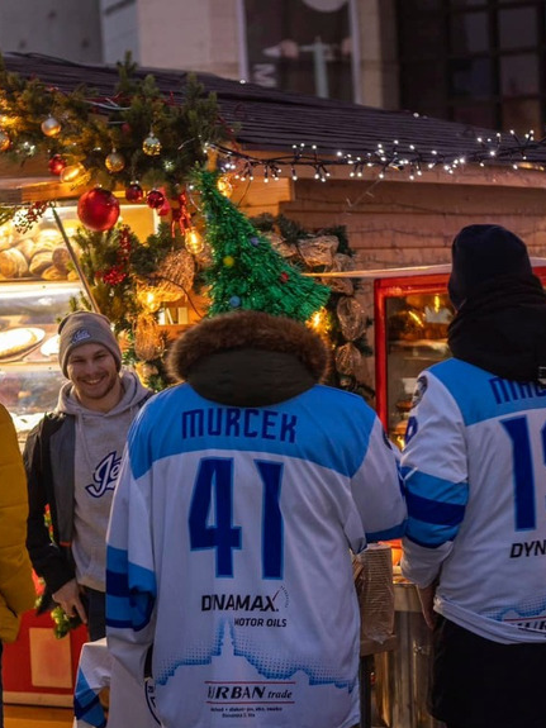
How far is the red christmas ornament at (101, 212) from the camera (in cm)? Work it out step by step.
Edges: (98, 187), (98, 232)
Real size ≈ 17.8 cm
Size in pixels = 232 − 187 = 45 px
Focal length ≈ 1770 px
Distance = focal length × real size ÷ size in pixels = 1770 × 17.8 ÷ 45 = 700.1 cm
